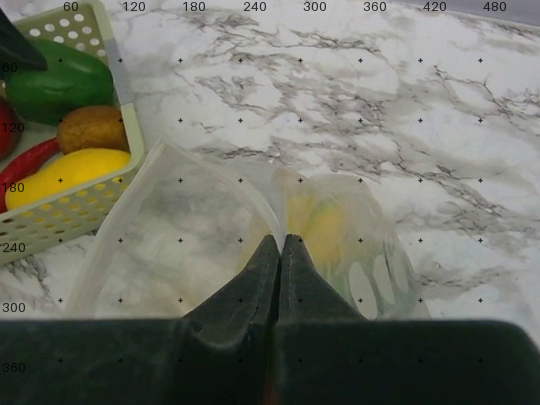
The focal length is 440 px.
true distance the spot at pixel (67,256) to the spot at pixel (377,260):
280 mm
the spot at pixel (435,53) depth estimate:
451 mm
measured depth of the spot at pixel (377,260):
339 mm
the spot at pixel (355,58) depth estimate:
463 mm
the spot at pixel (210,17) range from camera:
514 mm
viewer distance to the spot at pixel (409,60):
452 mm
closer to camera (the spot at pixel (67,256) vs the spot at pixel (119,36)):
the spot at pixel (67,256)
